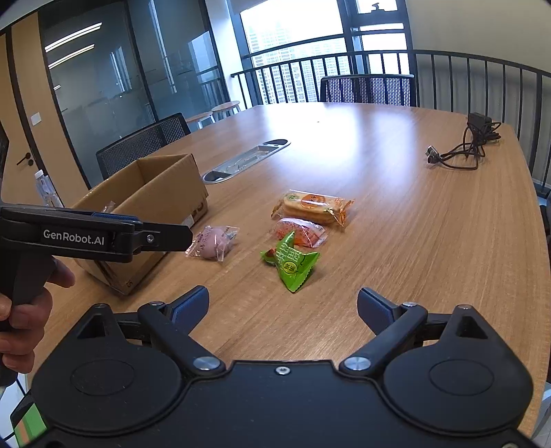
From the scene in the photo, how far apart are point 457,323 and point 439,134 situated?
0.609 meters

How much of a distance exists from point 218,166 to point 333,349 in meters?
0.494

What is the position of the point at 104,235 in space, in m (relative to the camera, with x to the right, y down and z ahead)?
(-0.091, 0.004, 0.108)

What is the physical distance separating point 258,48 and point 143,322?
283.6 cm

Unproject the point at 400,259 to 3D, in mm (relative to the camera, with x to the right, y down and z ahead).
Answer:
(122, 33, 247)

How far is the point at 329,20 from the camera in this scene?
1.531 metres

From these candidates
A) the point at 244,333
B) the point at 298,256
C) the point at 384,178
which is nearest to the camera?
the point at 244,333

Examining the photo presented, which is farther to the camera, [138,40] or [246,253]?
[138,40]

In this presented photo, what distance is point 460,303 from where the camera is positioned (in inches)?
7.30

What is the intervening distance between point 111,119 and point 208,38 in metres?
1.288

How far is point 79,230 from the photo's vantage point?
0.098 meters

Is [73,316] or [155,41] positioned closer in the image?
[73,316]

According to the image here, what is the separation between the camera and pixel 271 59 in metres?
2.156

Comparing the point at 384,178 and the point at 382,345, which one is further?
the point at 384,178

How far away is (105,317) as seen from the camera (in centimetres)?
7.0

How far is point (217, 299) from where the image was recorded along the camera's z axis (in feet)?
0.832

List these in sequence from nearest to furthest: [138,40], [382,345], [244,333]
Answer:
1. [382,345]
2. [244,333]
3. [138,40]

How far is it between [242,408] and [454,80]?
68.98 inches

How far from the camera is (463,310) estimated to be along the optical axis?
7.5 cm

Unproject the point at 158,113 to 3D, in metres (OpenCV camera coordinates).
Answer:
(-1.145, -1.046, 1.996)

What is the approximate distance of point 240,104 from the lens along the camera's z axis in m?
2.443

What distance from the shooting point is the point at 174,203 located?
33.0 centimetres

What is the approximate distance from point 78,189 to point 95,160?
11.29 inches
